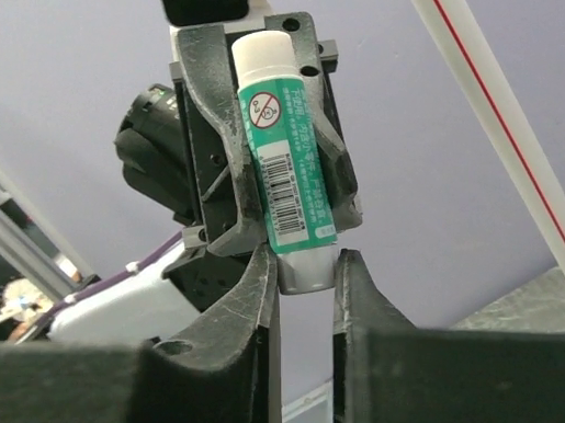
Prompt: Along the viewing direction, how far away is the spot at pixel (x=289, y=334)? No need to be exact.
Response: 82 centimeters

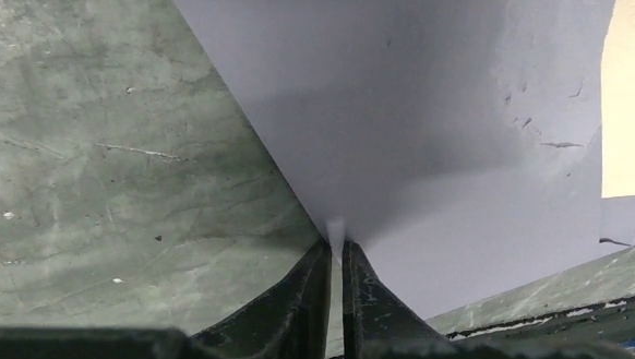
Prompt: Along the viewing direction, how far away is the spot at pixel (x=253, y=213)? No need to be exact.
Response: 13 centimeters

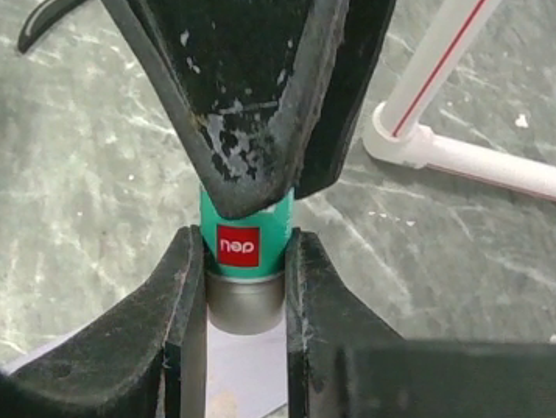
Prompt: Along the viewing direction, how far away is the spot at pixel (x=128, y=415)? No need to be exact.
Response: 6 centimeters

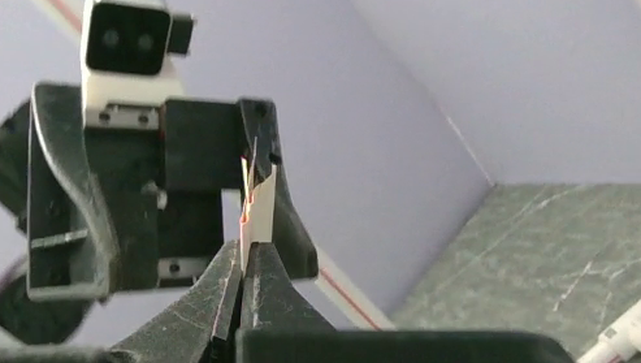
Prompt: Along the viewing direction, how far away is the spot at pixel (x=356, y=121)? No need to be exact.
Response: 96 centimeters

